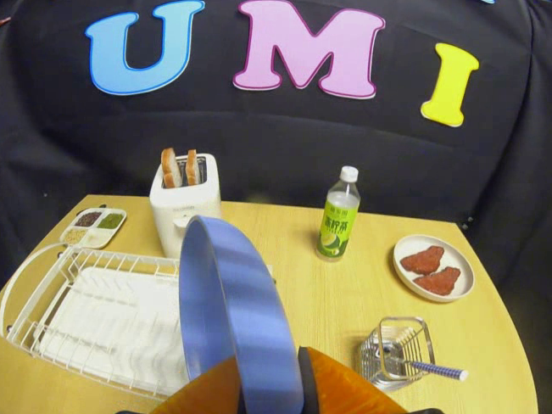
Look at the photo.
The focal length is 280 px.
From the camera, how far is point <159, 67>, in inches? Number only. 23.0
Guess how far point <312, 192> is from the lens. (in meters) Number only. 0.807
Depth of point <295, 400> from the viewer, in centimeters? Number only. 7.6
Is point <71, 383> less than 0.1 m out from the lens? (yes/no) No
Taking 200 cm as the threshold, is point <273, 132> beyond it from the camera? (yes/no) No
